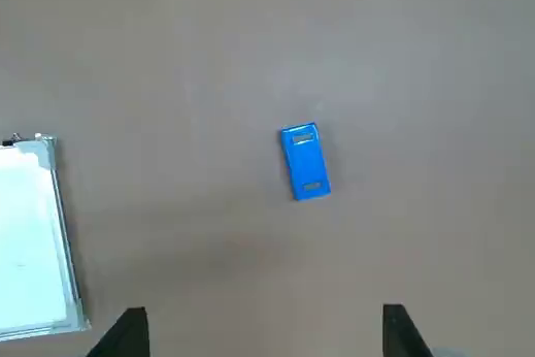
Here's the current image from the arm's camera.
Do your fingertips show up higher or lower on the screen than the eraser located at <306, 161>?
The fingertips are lower in the photo.
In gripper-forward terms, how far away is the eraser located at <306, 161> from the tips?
That'd be 436 mm.
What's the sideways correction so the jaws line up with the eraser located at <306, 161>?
30 mm right, approximately.
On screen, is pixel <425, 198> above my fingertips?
Yes.
